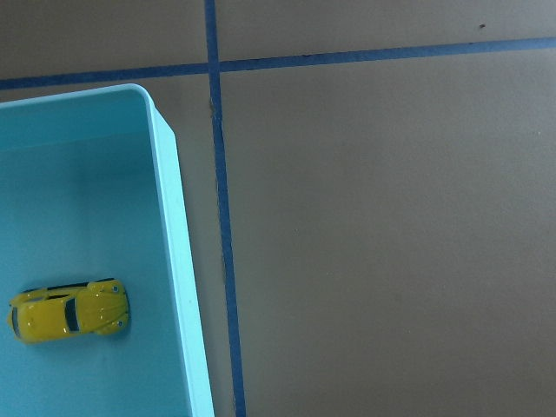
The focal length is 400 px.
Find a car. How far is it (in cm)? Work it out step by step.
Position in the image: (62, 312)
Endpoints: (64, 285), (71, 336)
Size in the image = sqrt((71 - 64)^2 + (336 - 285)^2) = 51 px
Actual size: about 4.9 cm
Distance = focal length * actual size / size in the image = 400 * 4.9 / 51 = 38.4 cm
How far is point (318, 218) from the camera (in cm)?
39.1
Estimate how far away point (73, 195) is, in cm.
38.8
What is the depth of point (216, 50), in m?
0.390
